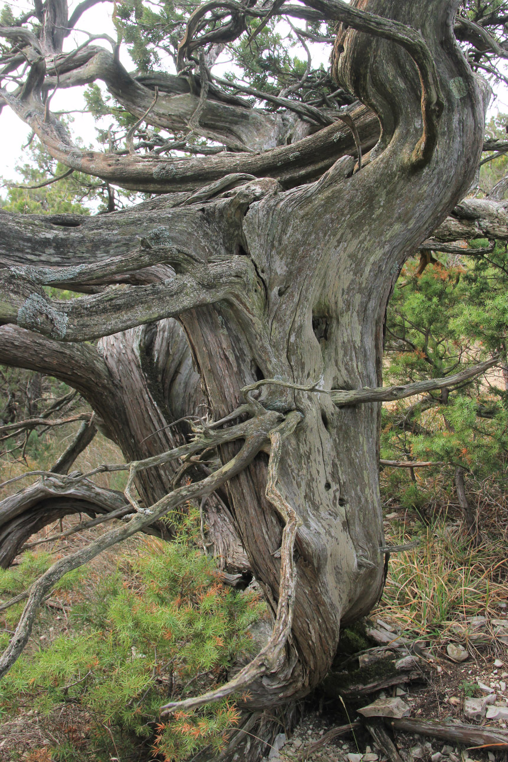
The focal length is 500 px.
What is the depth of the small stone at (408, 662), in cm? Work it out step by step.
Endpoints: (395, 662), (417, 661)
Actual span ≈ 13.1 cm
Apparent span = √((417 − 395)² + (662 − 661)²) = 22 px
Depth = focal length × actual span ÷ apparent span = 500 × 13.1 ÷ 22 = 297.7 cm
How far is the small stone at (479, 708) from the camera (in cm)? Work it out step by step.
Endpoints: (464, 701), (495, 701)
Actual span ≈ 16.8 cm
Apparent span = 495 − 464 = 31 px
Depth = focal length × actual span ÷ apparent span = 500 × 16.8 ÷ 31 = 271.0 cm
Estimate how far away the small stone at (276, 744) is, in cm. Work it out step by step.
Endpoints: (282, 733), (270, 759)
Actual span ≈ 16.0 cm
Apparent span = √((282 − 270)² + (759 − 733)²) = 29 px
Depth = focal length × actual span ÷ apparent span = 500 × 16.0 ÷ 29 = 275.9 cm
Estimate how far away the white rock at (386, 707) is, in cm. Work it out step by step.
Endpoints: (356, 710), (410, 710)
Actual span ≈ 29.4 cm
Apparent span = 410 − 356 = 54 px
Depth = focal length × actual span ÷ apparent span = 500 × 29.4 ÷ 54 = 272.2 cm
